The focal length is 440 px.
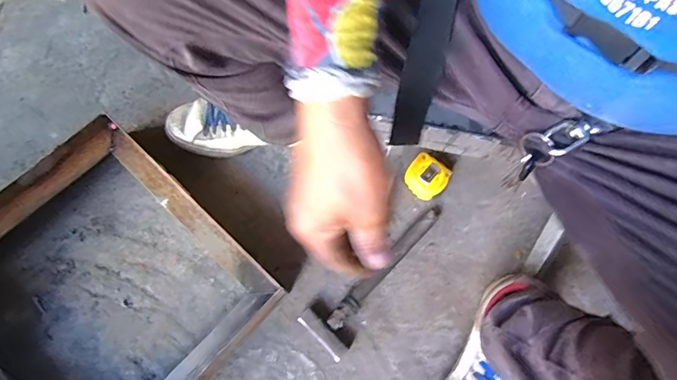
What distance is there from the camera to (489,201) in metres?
0.708

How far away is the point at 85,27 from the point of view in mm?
827

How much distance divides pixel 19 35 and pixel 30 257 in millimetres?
452

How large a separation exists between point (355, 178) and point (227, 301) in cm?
45.7

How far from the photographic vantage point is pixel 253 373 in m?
0.612

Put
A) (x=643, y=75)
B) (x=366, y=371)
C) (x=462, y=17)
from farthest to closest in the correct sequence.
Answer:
(x=366, y=371) → (x=462, y=17) → (x=643, y=75)

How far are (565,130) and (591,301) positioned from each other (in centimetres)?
43.1

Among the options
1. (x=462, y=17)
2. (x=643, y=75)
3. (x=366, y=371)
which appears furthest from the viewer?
(x=366, y=371)

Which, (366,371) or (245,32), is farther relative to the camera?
(366,371)

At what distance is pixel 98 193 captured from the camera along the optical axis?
719 millimetres

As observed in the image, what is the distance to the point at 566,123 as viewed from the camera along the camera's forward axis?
342mm

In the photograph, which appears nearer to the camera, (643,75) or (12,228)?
(643,75)

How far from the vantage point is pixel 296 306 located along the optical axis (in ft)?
2.111

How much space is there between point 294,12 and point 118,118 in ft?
2.054

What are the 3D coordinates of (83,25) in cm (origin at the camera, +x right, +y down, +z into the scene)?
(-48.2, -31.3, 82.9)

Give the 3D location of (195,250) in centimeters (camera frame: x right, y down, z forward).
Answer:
(-22.2, 9.4, 67.9)

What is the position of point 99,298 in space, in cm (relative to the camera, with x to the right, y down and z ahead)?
(-35.7, 16.3, 65.4)

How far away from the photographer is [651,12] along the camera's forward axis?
0.739 ft

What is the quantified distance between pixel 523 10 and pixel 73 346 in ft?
2.309

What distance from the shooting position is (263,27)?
0.328 meters

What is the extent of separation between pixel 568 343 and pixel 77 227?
70.1 centimetres

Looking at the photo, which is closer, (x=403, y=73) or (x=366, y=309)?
(x=403, y=73)

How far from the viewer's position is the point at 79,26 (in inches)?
32.66
